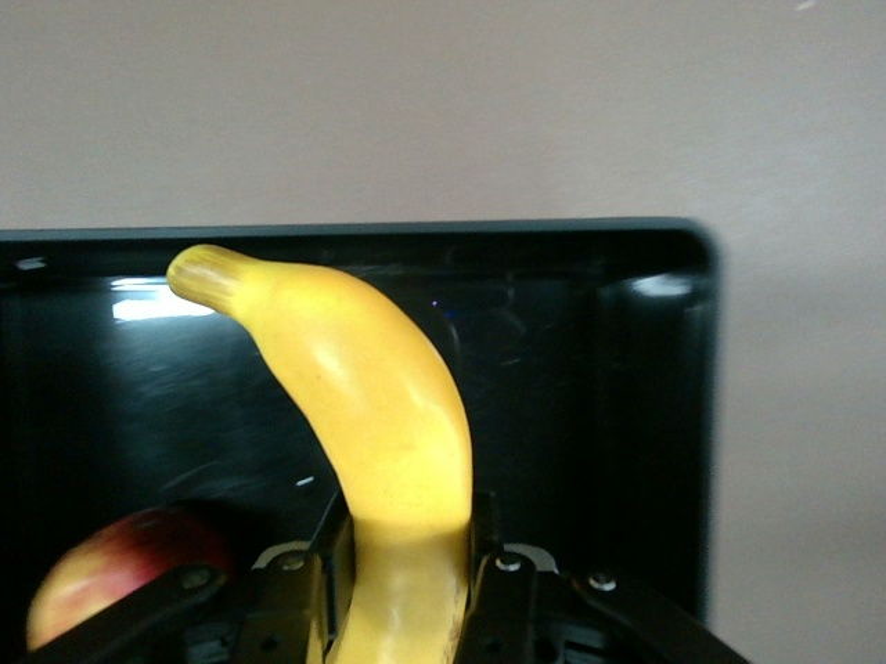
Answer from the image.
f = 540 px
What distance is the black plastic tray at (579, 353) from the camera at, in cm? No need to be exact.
Approx. 27 cm.
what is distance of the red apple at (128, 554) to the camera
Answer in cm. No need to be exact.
Approx. 22 cm.
